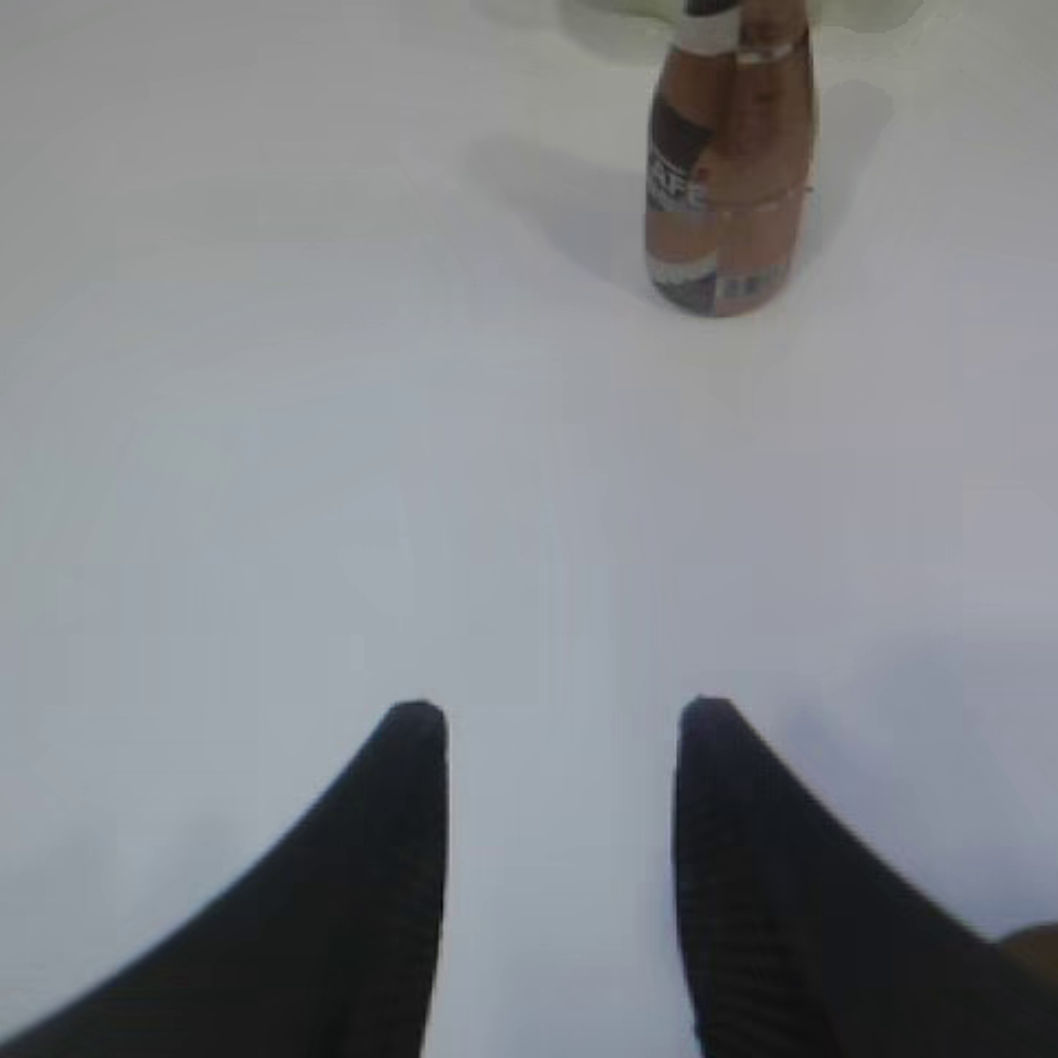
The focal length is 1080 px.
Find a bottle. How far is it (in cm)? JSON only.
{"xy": [732, 104], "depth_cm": 34.4}
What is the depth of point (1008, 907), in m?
0.31
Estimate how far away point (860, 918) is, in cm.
7.7
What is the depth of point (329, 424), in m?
0.41
